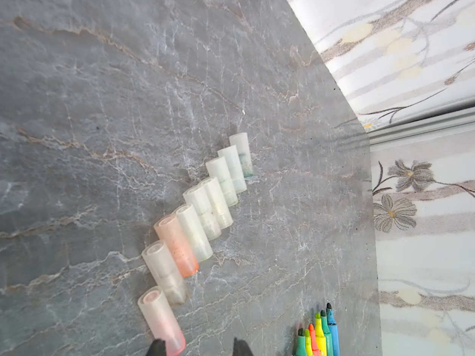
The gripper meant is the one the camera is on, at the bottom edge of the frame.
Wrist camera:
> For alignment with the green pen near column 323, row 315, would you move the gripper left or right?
Right.
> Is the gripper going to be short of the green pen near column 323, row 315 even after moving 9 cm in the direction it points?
Yes.
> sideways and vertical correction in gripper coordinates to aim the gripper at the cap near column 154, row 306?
Left by 25 mm; down by 20 mm.
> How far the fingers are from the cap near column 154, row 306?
52 mm.
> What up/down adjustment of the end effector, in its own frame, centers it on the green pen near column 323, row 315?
Down by 177 mm.
